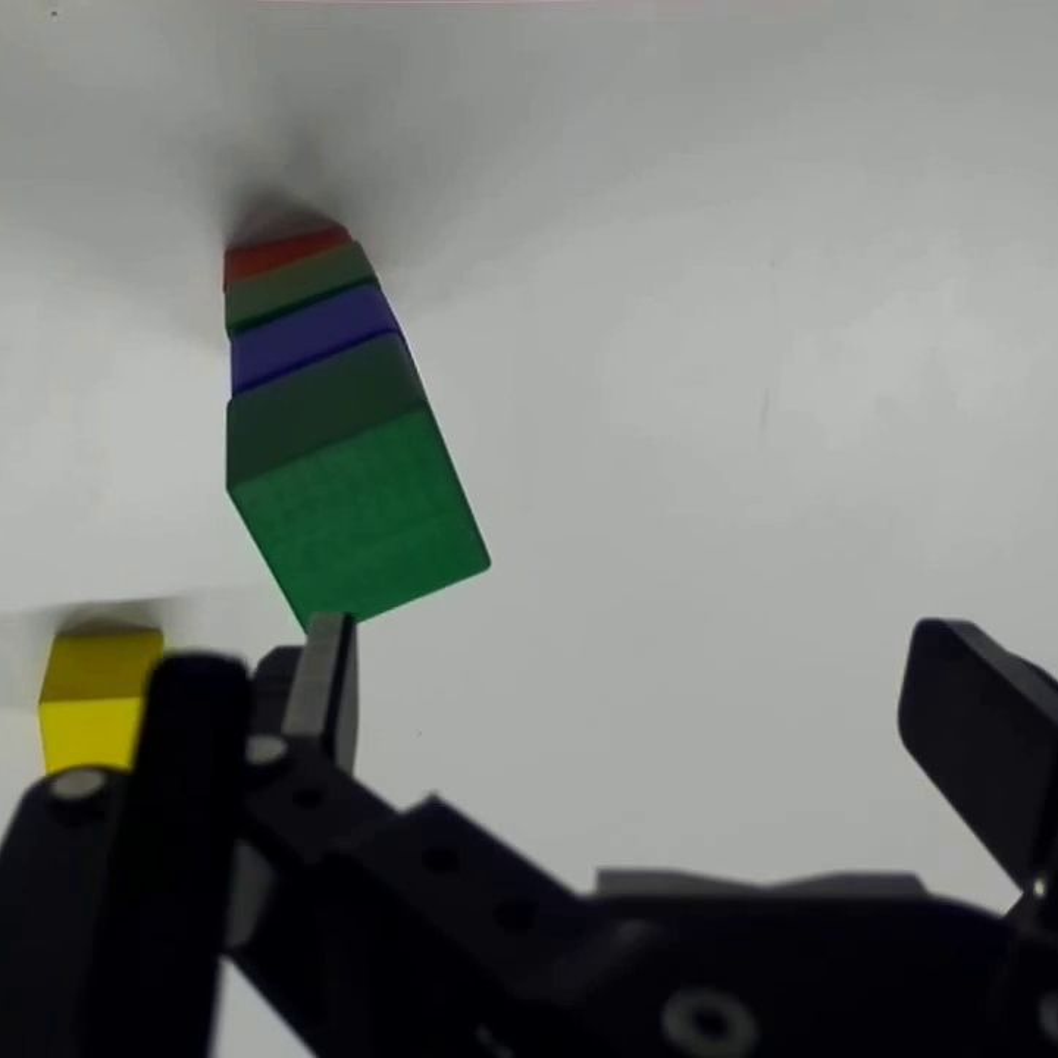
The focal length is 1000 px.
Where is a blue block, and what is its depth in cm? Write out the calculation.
Position in the image: (344, 321)
Opposite edges: (232, 365), (388, 306)
Size in pixels = √((388 − 232)² + (365 − 306)²) = 167 px
Physical size ≈ 4.7 cm
Distance from the camera = focal length × physical size ÷ size in pixels = 1000 × 4.7 ÷ 167 = 28.1 cm
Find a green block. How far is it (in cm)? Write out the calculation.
Position in the image: (259, 299)
Opposite edges: (226, 312), (367, 259)
Size in pixels = √((367 − 226)² + (312 − 259)²) = 151 px
Physical size ≈ 4.8 cm
Distance from the camera = focal length × physical size ÷ size in pixels = 1000 × 4.8 ÷ 151 = 31.8 cm
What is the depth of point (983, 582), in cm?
56.2
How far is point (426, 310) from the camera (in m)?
0.42
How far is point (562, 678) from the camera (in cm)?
53.8
